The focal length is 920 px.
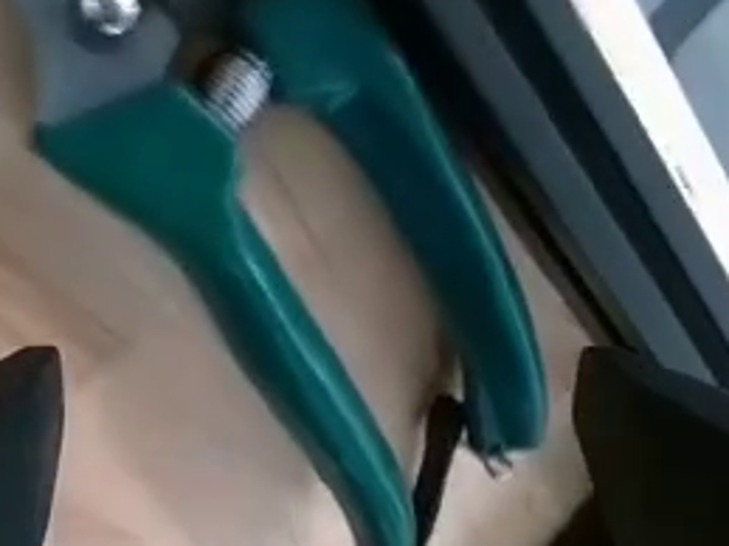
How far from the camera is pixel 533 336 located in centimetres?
14.7

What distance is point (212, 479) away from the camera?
0.465ft

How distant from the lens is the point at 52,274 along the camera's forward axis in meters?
0.119

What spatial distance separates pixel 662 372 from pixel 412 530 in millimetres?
61

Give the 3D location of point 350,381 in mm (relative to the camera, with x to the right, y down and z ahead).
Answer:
(-3, 17, 147)

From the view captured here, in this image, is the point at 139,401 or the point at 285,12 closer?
the point at 285,12

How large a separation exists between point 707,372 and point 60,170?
0.374 ft

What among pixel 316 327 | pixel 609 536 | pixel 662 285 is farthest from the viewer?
pixel 609 536

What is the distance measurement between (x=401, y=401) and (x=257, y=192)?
0.046 metres

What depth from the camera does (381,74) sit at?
11.6cm

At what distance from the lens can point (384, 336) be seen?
148mm

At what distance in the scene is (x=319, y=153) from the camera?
0.431 ft

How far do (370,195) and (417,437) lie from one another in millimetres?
45

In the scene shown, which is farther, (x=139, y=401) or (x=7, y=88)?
(x=139, y=401)

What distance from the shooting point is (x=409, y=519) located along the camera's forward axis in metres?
0.146

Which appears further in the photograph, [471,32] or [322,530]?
[322,530]

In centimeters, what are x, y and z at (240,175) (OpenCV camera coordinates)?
(-1.8, -1.4, 12.6)

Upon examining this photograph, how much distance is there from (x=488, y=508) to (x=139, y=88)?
0.343ft

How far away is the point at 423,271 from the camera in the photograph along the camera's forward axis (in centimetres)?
13.8

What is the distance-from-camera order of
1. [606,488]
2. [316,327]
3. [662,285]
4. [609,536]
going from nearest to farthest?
1. [606,488]
2. [316,327]
3. [662,285]
4. [609,536]

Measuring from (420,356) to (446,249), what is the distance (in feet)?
0.081

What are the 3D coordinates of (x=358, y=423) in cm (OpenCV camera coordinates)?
(-0.1, 2.2, 13.3)

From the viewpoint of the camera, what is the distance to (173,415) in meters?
0.135
